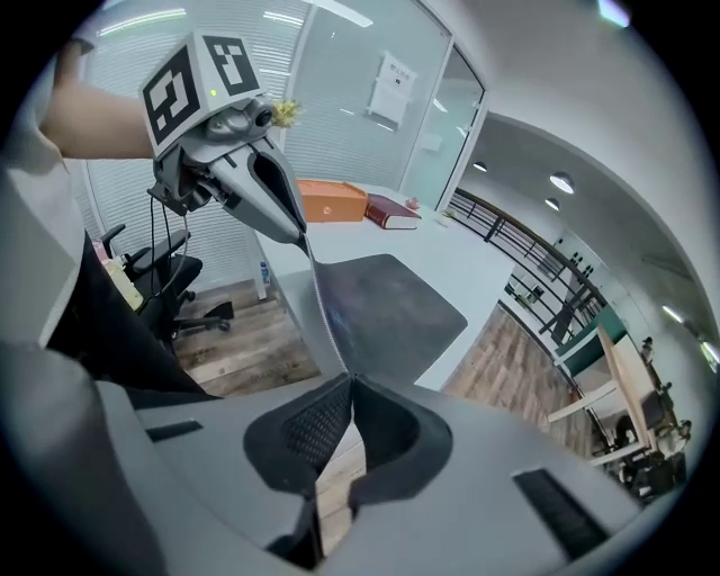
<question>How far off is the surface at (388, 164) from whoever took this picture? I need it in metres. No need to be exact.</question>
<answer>1.18</answer>
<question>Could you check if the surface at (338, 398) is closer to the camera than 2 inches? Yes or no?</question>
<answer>No</answer>
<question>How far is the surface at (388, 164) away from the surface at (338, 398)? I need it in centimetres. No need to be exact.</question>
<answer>156</answer>
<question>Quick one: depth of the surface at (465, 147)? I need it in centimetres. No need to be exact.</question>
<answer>144</answer>
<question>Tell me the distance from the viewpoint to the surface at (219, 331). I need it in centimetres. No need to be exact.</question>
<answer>88</answer>
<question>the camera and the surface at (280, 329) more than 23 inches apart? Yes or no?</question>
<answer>Yes</answer>
